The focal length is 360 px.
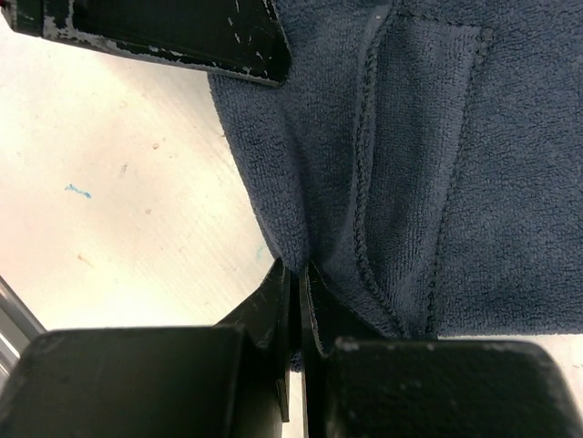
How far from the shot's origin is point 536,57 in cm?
12.1

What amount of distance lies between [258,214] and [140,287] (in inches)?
3.67

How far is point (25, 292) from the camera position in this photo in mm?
209

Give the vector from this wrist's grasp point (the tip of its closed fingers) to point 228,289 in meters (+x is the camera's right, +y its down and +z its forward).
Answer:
(-0.033, 0.014, 0.026)

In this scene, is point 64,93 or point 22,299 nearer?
point 64,93

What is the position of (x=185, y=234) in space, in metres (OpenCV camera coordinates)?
(-0.055, 0.005, 0.175)

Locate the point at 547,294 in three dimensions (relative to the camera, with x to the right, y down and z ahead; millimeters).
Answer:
(92, 26, 131)

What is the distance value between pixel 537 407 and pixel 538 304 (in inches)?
4.90

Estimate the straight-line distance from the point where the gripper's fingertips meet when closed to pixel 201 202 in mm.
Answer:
57

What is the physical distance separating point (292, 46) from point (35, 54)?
0.136 metres

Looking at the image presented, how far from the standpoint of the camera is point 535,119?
12.5 cm

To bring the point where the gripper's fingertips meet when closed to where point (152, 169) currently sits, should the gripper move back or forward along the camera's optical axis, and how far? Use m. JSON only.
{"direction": "forward", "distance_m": 0.023}

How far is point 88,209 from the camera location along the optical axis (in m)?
0.186

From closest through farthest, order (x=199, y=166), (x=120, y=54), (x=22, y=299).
(x=120, y=54) < (x=199, y=166) < (x=22, y=299)

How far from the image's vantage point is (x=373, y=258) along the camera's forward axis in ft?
0.476

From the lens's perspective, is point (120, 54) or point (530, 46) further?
point (530, 46)

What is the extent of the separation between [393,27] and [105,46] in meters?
0.098

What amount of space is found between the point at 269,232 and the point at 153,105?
8.8 centimetres

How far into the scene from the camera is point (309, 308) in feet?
0.302

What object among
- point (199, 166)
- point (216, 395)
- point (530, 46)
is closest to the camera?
point (216, 395)

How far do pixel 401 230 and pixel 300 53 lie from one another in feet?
0.260

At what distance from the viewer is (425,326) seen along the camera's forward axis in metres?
0.142

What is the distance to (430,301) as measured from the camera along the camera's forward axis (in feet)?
0.460

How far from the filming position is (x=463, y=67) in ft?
0.407

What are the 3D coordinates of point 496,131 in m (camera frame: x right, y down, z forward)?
(0.071, -0.033, 0.128)

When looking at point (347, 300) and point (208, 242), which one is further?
point (208, 242)

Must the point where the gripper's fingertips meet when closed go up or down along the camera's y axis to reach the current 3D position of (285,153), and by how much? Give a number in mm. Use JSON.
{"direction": "up", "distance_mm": 44}
